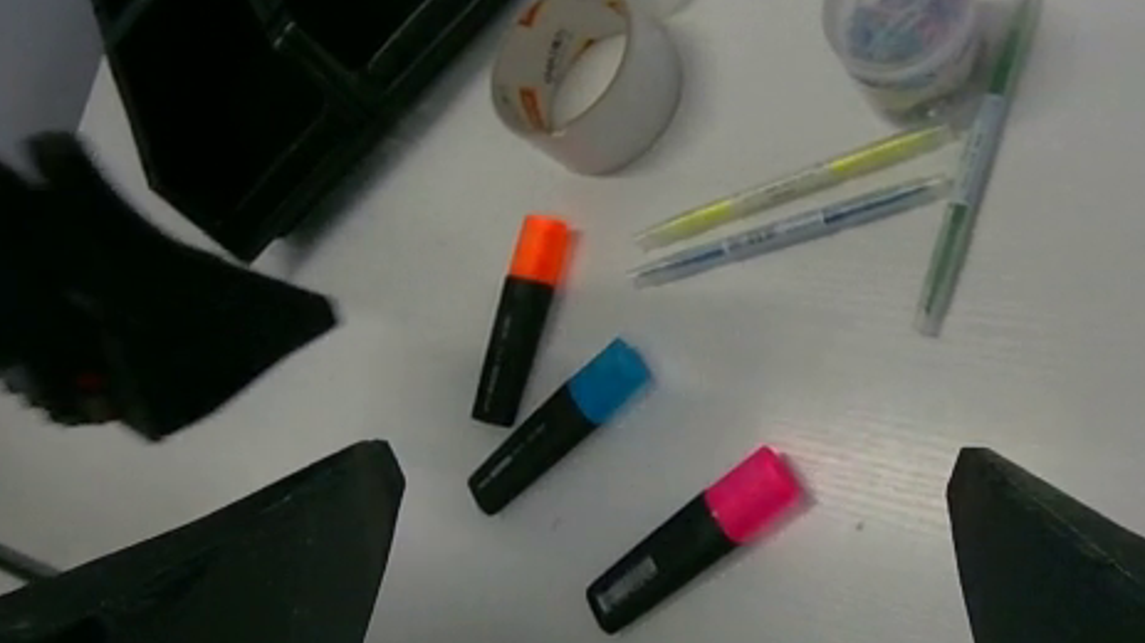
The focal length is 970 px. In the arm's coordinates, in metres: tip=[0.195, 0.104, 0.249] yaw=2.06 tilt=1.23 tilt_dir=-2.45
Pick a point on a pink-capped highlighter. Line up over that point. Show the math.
Pink-capped highlighter: pixel (738, 510)
Where the gripper would land: (1021, 569)
Gap right in the picture ≈ -0.104 m
Gap up in the picture ≈ 0.026 m
Picture right, in the arm's axes = (cos(yaw), sin(yaw)) = (cos(2.06), sin(2.06)) = (-0.470, 0.883)
Picture up, in the arm's axes = (-sin(yaw), cos(yaw)) = (-0.883, -0.470)
Move = gap right × picture right + gap up × picture up = -0.104 × (-0.470, 0.883) + 0.026 × (-0.883, -0.470) = (0.026, -0.104) m
New position = tip + move = (0.195, 0.104) + (0.026, -0.104) = (0.221, 0.000) m
Distance to move = √(0.026² + (-0.104)²) = 0.107 m
Lined up already (within 0.02 m)? 0.107 ≥ 0.02, so no
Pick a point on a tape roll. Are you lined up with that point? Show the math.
Tape roll: pixel (589, 13)
Where the gripper would land: (1021, 569)
Gap right in the picture ≈ -0.180 m
Gap up in the picture ≈ 0.278 m
Picture right, in the arm's axes = (cos(yaw), sin(yaw)) = (cos(2.06), sin(2.06)) = (-0.470, 0.883)
Picture up, in the arm's axes = (-sin(yaw), cos(yaw)) = (-0.883, -0.470)
Move = gap right × picture right + gap up × picture up = -0.180 × (-0.470, 0.883) + 0.278 × (-0.883, -0.470) = (-0.161, -0.290) m
New position = tip + move = (0.195, 0.104) + (-0.161, -0.290) = (0.034, -0.186) m
Distance to move = √((-0.161)² + (-0.290)²) = 0.332 m
Lined up (within 0.02 m)? 0.332 ≥ 0.02, so no
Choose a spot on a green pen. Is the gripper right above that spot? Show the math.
Green pen: pixel (950, 248)
Where the gripper would land: (1021, 569)
Gap right in the picture ≈ -0.014 m
Gap up in the picture ≈ 0.124 m
Picture right, in the arm's axes = (cos(yaw), sin(yaw)) = (cos(2.06), sin(2.06)) = (-0.470, 0.883)
Picture up, in the arm's axes = (-sin(yaw), cos(yaw)) = (-0.883, -0.470)
Move = gap right × picture right + gap up × picture up = -0.014 × (-0.470, 0.883) + 0.124 × (-0.883, -0.470) = (-0.103, -0.071) m
New position = tip + move = (0.195, 0.104) + (-0.103, -0.071) = (0.092, 0.033) m
Distance to move = √((-0.103)² + (-0.071)²) = 0.125 m
Lined up (within 0.02 m)? 0.125 ≥ 0.02, so no
